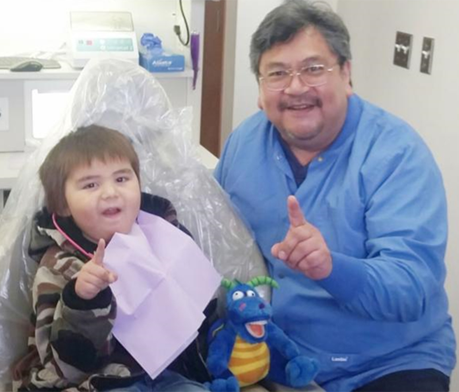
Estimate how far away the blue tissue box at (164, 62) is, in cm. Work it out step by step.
Opposite edges: (139, 62), (184, 64)
Actual size ≈ 15.2 cm
Size in the image = √((184 - 139)² + (64 - 62)²) = 45 px
Focal length ≈ 750 px
Distance from the camera = focal length × actual size / size in the image = 750 × 15.2 / 45 = 253.3 cm
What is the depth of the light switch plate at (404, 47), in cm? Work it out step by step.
Opposite edges: (404, 32), (400, 67)
Actual size ≈ 12.2 cm
Size in the image = √((404 - 400)² + (67 - 32)²) = 35 px
Distance from the camera = focal length × actual size / size in the image = 750 × 12.2 / 35 = 261.4 cm
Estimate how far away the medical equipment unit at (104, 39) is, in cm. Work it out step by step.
Opposite edges: (69, 41), (137, 41)
Actual size ≈ 22.7 cm
Size in the image = 137 - 69 = 68 px
Distance from the camera = focal length × actual size / size in the image = 750 × 22.7 / 68 = 250.4 cm
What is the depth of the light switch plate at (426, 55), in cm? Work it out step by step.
Opposite edges: (428, 37), (425, 74)
Actual size ≈ 12.2 cm
Size in the image = √((428 - 425)² + (74 - 37)²) = 37 px
Distance from the camera = focal length × actual size / size in the image = 750 × 12.2 / 37 = 247.3 cm
